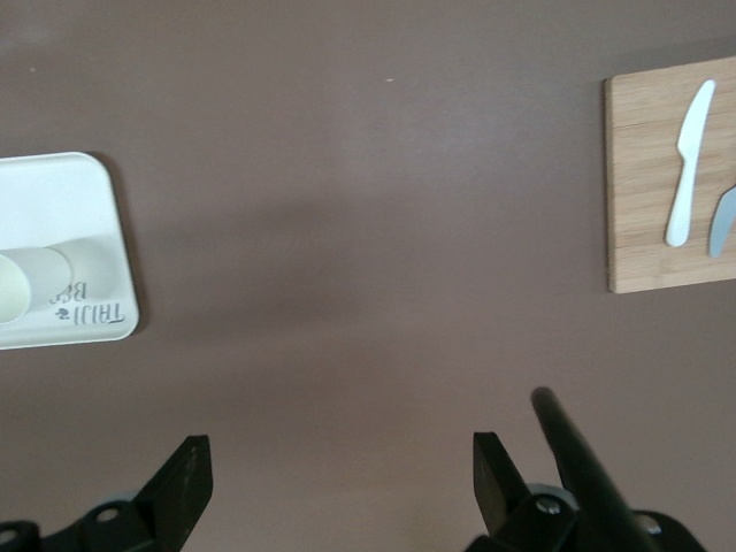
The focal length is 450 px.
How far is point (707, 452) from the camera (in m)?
0.57
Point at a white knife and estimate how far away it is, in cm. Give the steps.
Location: (694, 125)
Endpoints: (672, 246), (701, 85)
Apparent span = √((701 - 672)² + (246 - 85)²) = 164 px
Real span ≈ 16.9 cm
Depth = focal length · real span / apparent span = 450 · 16.9 / 164 = 46.4 cm
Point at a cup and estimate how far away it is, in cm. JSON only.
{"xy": [35, 273], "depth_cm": 45.9}
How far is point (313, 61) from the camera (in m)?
0.47
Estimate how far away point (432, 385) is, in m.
0.55
